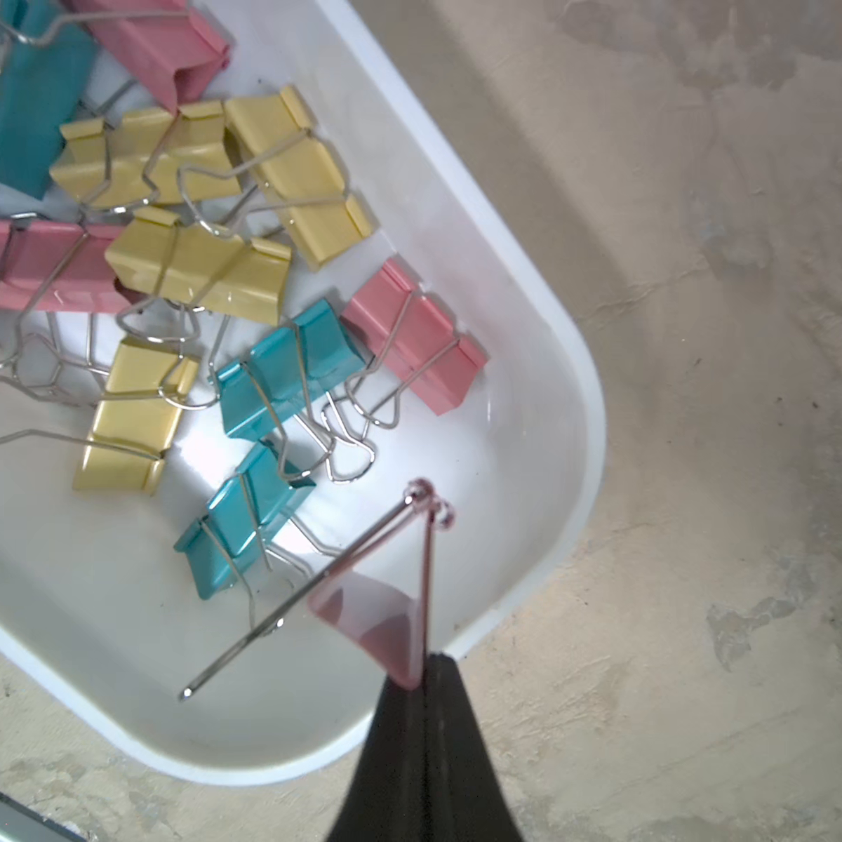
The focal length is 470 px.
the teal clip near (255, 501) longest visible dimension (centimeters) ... 4.7
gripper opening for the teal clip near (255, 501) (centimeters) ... 2.5
